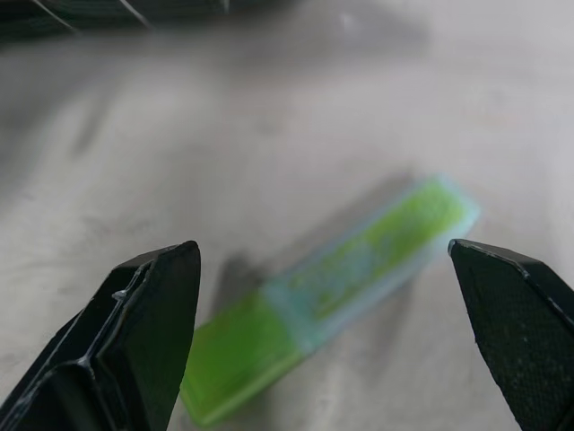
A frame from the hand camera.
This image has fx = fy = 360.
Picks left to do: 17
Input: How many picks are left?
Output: There are 17 picks left to do.
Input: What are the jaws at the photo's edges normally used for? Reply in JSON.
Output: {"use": "gripping and holding objects"}
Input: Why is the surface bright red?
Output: The surface isn't red; it's a pale grey.
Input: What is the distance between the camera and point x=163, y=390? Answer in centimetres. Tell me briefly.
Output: Roughly 7.1 centimetres.
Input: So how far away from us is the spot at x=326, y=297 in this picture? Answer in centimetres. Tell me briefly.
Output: Its depth is about 11.2 centimetres.
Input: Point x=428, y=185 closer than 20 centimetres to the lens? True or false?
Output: true
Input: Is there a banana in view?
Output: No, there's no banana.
